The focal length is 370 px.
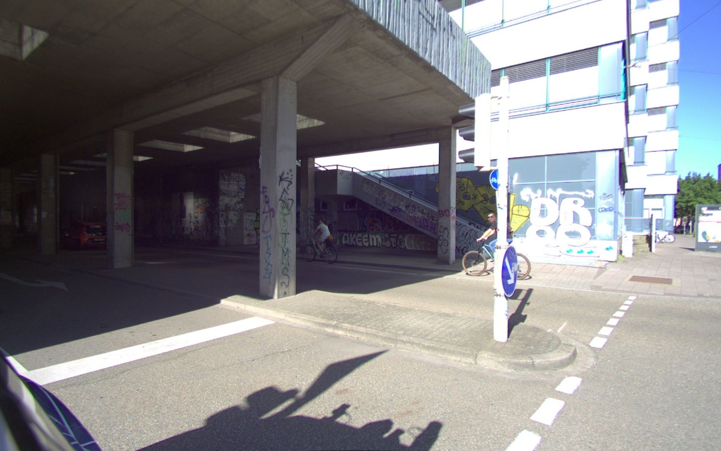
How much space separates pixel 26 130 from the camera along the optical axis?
13.6 metres

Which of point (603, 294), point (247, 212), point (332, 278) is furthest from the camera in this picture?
point (247, 212)

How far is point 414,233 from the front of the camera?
59.9 ft

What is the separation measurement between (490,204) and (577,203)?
10.6ft

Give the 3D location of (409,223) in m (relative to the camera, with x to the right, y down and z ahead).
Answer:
(2.39, -0.05, 16.33)

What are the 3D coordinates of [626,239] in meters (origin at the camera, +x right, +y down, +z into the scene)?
(11.22, 0.61, 15.51)

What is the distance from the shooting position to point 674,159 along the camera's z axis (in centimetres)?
3236

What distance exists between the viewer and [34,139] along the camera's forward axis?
14.9m

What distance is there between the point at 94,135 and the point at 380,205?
11011 millimetres

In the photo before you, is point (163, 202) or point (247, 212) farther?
point (163, 202)

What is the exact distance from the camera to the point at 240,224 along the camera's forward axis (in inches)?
907

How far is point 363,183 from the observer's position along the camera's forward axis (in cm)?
1785

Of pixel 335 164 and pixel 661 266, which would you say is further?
pixel 335 164

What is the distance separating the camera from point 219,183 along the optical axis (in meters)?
21.9

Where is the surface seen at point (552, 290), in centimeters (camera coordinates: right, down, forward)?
(472, 153, 893)

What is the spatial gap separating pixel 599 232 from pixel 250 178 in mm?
18660

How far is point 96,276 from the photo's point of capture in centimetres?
1026

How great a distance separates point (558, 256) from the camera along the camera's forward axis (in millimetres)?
14581

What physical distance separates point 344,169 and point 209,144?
7322 mm

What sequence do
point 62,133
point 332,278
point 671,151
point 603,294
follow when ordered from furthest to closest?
point 671,151
point 62,133
point 332,278
point 603,294

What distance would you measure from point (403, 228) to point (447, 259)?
5.35 meters

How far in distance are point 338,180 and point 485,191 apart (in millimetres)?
6551

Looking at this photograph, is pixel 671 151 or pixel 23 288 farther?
pixel 671 151
